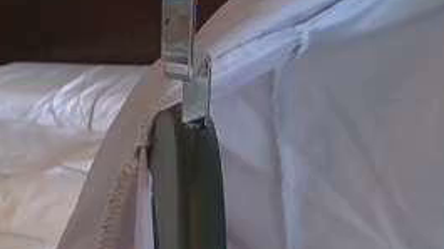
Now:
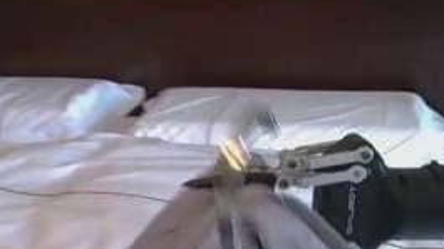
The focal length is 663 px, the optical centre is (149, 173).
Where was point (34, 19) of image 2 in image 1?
[121, 7]
